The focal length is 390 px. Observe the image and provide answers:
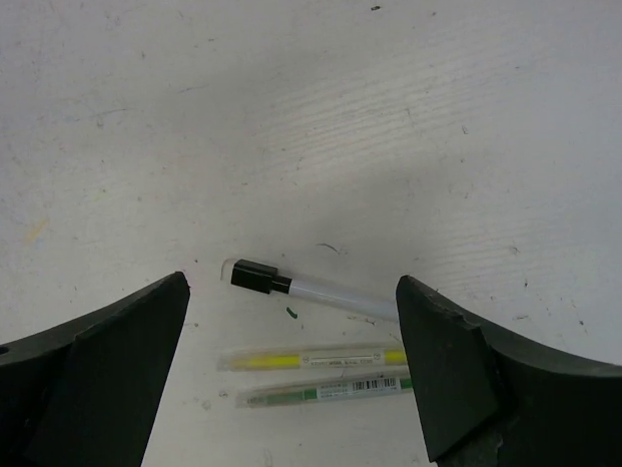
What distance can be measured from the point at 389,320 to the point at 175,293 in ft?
0.408

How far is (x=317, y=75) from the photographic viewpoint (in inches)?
7.95

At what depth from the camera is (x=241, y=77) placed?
0.684ft

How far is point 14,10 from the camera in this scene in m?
0.224

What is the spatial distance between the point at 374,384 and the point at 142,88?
21.3cm

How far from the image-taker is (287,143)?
0.691ft

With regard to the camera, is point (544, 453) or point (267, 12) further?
point (267, 12)

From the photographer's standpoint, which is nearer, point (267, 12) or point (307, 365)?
point (267, 12)

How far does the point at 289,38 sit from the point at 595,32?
5.56 inches

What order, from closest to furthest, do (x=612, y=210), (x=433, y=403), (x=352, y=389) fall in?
(x=433, y=403) → (x=612, y=210) → (x=352, y=389)

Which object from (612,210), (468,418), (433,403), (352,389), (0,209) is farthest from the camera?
(0,209)

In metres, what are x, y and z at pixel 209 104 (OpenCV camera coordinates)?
(-0.055, -0.070, 0.214)

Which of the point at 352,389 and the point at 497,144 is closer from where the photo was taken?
the point at 497,144

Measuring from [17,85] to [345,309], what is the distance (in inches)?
9.25

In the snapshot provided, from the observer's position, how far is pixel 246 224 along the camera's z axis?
0.731ft

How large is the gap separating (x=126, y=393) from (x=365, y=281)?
0.461ft

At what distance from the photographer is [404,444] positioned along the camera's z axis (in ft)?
0.757

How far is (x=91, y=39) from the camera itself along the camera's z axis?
0.219 m

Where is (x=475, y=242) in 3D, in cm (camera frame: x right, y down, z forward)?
(8.5, 0.4, 20.3)

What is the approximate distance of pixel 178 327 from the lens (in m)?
0.145

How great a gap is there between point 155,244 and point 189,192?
39 mm

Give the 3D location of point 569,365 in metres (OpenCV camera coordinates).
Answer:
(0.046, 0.024, 0.070)

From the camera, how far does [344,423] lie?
0.235 meters
